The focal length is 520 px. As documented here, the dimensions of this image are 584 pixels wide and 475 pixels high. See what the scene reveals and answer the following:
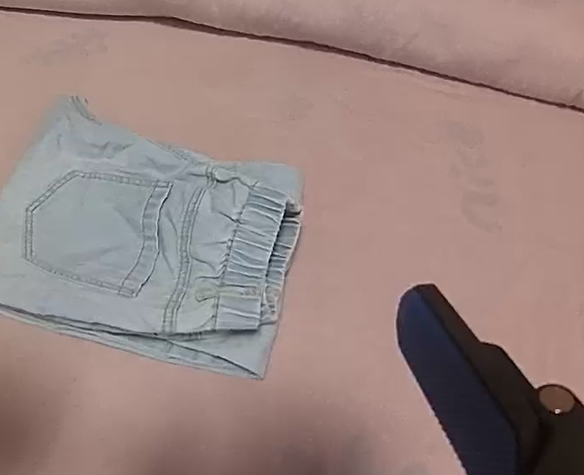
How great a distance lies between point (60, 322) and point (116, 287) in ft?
0.166

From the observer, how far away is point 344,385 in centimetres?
35.9

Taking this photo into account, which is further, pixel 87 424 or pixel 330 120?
pixel 330 120

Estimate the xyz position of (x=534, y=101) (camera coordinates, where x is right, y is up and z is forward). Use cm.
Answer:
(29.3, 14.5, 54.6)

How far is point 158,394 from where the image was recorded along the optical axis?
1.102ft

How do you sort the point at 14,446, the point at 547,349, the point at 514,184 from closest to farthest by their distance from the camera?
the point at 14,446 < the point at 547,349 < the point at 514,184

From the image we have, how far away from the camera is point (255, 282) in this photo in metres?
0.381

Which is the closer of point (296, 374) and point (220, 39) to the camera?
point (296, 374)

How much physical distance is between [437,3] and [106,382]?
481 millimetres

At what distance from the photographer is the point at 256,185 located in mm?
415

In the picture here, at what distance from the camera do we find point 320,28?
51.2 cm

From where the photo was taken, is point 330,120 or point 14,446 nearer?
point 14,446

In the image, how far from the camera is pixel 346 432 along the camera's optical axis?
0.342m

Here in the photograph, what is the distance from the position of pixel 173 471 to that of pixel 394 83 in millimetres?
428

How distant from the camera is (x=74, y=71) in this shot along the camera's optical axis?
1.599 ft

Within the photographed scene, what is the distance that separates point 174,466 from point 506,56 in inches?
19.67

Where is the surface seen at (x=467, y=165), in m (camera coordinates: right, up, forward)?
(0.174, 0.064, 0.483)

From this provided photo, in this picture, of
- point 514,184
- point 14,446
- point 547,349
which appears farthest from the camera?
point 514,184

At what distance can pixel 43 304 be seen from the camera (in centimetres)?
35.3

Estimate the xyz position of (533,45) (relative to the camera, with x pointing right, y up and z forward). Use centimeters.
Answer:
(27.7, 19.5, 50.0)

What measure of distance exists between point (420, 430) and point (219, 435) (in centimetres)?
14.1

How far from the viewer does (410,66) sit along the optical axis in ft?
1.765

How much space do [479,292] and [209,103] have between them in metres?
0.306
